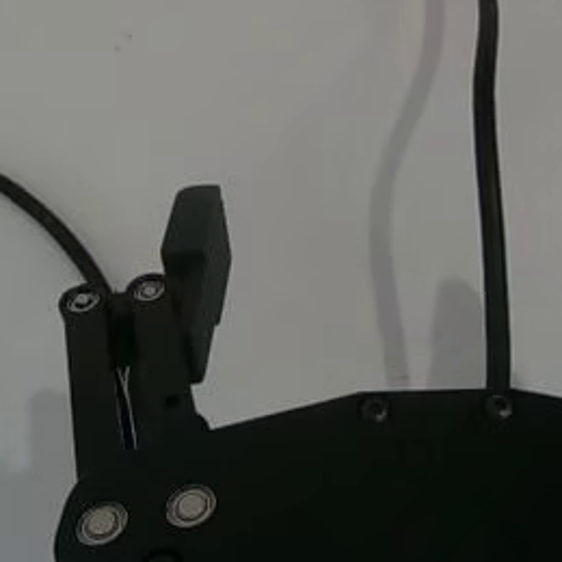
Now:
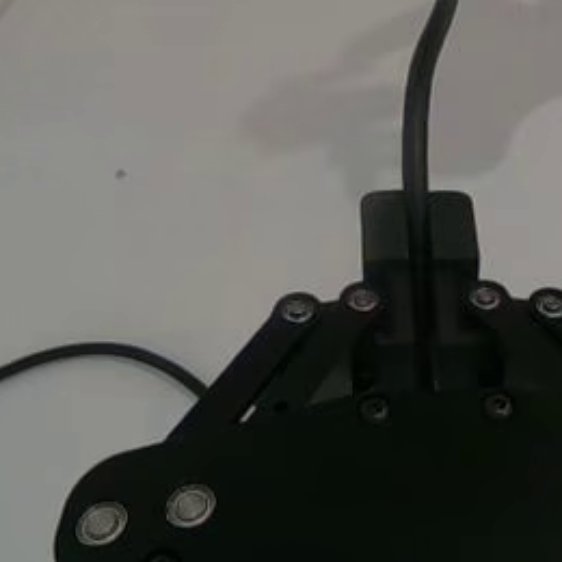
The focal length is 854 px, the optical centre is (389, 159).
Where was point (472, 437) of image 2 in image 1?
on the gripper
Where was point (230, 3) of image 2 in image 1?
out of view
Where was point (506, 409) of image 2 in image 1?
on the gripper
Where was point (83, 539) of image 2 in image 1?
on the gripper
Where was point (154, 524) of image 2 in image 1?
on the gripper
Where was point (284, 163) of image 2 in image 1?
out of view
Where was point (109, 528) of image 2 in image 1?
on the gripper
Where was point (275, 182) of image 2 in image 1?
out of view
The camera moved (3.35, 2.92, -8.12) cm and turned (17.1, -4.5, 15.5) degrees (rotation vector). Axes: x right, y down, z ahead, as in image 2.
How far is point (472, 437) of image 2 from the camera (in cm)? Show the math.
Same point in image 1: it moves with the camera, so can't triangulate
Depth by eye ~ 10.7 cm
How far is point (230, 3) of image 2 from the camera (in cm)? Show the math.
Same point in image 1: out of view, so can't triangulate
Depth by eye ~ 46.0 cm
